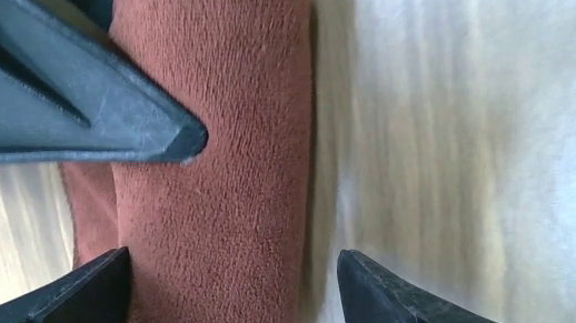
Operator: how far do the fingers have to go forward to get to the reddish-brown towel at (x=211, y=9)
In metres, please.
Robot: 0.034 metres in the pointing direction.
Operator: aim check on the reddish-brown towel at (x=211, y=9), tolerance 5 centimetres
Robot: Nope.
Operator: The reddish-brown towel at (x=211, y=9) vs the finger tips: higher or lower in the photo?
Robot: The reddish-brown towel at (x=211, y=9) is higher in the photo.
